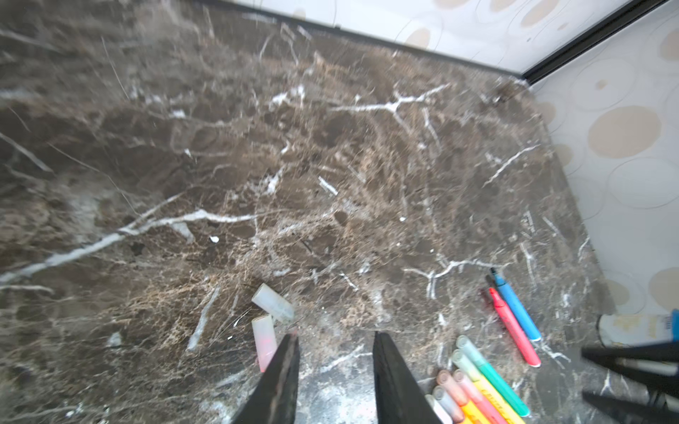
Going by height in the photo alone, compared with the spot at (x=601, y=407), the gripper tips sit higher.
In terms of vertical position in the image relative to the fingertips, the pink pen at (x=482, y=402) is further down.
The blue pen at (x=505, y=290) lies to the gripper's right.
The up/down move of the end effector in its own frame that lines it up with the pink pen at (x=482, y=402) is 21.5 centimetres down.
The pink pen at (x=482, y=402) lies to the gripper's right.
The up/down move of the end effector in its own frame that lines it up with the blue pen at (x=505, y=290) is 15.7 centimetres down.
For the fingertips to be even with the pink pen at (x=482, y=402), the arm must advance 8.6 centimetres.
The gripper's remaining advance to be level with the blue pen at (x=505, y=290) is 19.1 centimetres.
